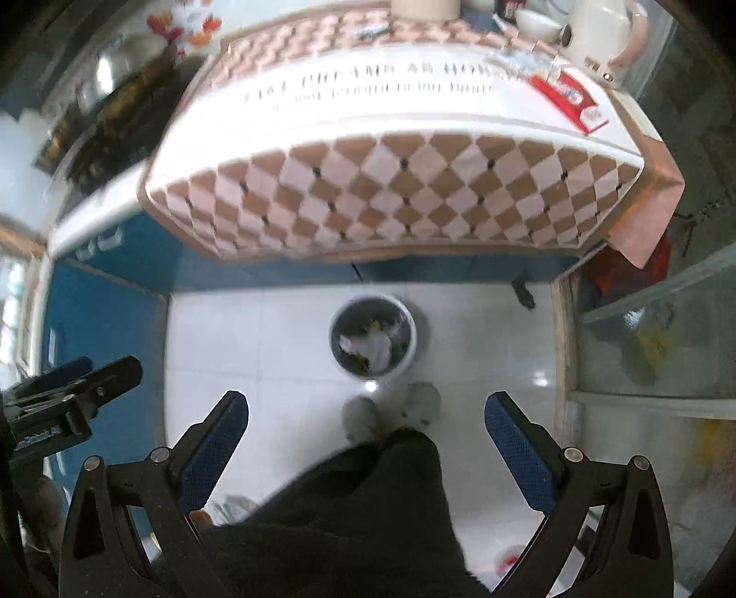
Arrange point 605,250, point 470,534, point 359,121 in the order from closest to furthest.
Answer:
point 359,121, point 605,250, point 470,534

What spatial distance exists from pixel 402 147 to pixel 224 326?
1105 mm

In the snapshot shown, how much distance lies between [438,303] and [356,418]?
49.6 cm

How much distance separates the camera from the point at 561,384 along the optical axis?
0.874 metres

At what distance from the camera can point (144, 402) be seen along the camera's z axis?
3.206 feet

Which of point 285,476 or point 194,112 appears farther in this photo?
point 285,476

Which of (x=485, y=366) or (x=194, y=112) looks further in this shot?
(x=485, y=366)

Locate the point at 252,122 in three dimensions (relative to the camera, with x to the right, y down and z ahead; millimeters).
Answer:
(-171, -284, 332)

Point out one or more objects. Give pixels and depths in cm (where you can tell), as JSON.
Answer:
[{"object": "red packet", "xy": [568, 99]}, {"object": "round white trash bin", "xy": [411, 338], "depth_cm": 75.2}, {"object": "white kettle", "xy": [598, 32]}]

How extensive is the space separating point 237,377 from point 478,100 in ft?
3.953

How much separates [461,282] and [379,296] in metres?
0.360

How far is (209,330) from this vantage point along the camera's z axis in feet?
3.797

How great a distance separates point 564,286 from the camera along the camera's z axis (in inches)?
35.76

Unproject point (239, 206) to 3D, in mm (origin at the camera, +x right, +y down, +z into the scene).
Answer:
(-212, -177, 419)

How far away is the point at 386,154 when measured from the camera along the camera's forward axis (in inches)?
12.80

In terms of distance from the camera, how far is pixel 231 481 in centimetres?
100.4

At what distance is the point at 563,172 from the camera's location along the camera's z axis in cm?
29.8

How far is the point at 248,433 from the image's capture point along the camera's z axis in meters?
1.038
